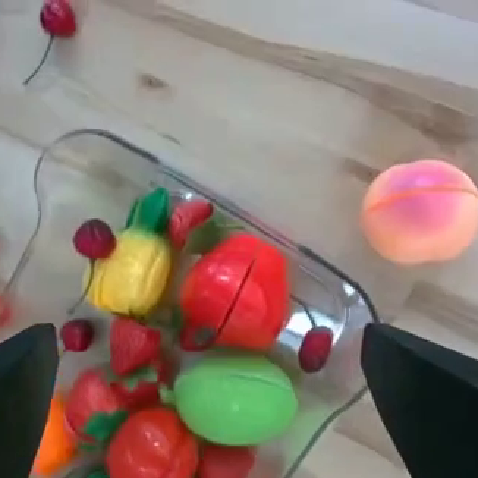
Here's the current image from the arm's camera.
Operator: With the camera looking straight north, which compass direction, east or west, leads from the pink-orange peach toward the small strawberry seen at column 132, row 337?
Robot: west
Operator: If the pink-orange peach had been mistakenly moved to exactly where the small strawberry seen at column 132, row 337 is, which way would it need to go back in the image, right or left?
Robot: right
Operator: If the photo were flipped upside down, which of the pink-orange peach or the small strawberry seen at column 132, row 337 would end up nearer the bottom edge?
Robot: the pink-orange peach
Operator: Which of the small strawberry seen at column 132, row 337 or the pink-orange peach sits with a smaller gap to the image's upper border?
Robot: the pink-orange peach
